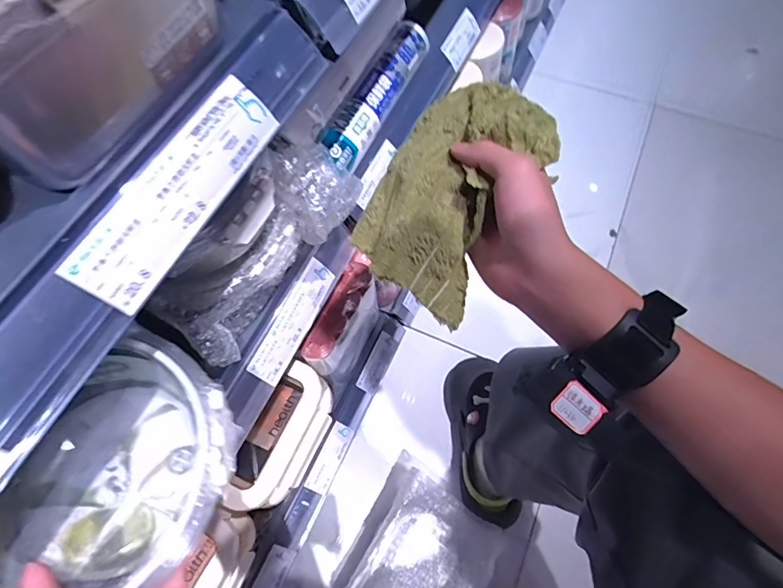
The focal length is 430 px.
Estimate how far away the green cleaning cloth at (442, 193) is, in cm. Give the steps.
Endpoints: (515, 88), (398, 285)
Real size ≈ 16.6 cm
Size in pixels = √((515 − 398)² + (285 − 88)²) = 229 px
Depth = focal length × real size ÷ size in pixels = 430 × 16.6 ÷ 229 = 31.2 cm
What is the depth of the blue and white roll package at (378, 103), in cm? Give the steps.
Endpoints: (421, 26), (332, 160)
Real size ≈ 18.2 cm
Size in pixels = √((421 − 332)² + (160 − 26)²) = 161 px
Depth = focal length × real size ÷ size in pixels = 430 × 18.2 ÷ 161 = 48.6 cm
